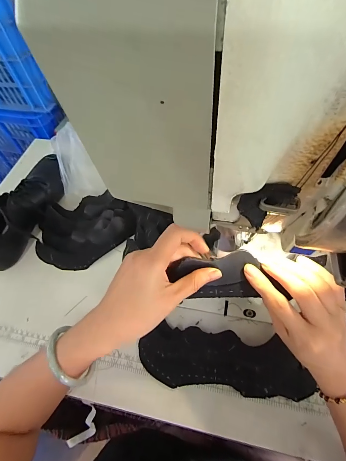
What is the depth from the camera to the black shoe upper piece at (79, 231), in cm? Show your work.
Edge pixels: (38, 226), (136, 226)
Real size across the line of sight ≈ 19.1 cm
Apparent size = 136 - 38 = 98 px
Focal length ≈ 260 px
Depth = focal length · real size / apparent size = 260 · 19.1 / 98 = 50.7 cm
